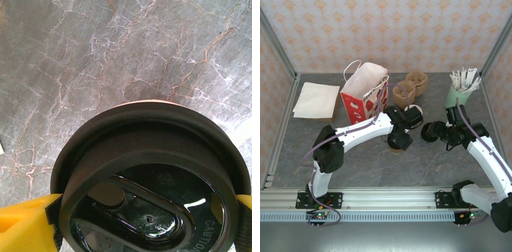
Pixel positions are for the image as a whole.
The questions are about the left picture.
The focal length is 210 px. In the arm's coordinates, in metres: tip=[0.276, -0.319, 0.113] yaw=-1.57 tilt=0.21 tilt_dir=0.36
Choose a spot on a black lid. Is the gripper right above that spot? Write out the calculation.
Black lid: pixel (148, 153)
Spot straight below the gripper: (148, 204)
Gap right in the image ≈ 0.002 m
Gap up in the image ≈ 0.031 m
Image right, in the arm's axes = (cos(yaw), sin(yaw)) = (cos(-1.57), sin(-1.57)) = (0.001, -1.000)
Image up, in the arm's axes = (-sin(yaw), cos(yaw)) = (1.000, 0.001)
Move = gap right × image right + gap up × image up = 0.002 × (0.001, -1.000) + 0.031 × (1.000, 0.001) = (0.031, -0.002) m
Goal = tip + move = (0.276, -0.319) + (0.031, -0.002) = (0.307, -0.321) m
Distance to move = √(0.031² + (-0.002)²) = 0.031 m
Lined up (within 0.02 m)? 0.031 ≥ 0.02, so no
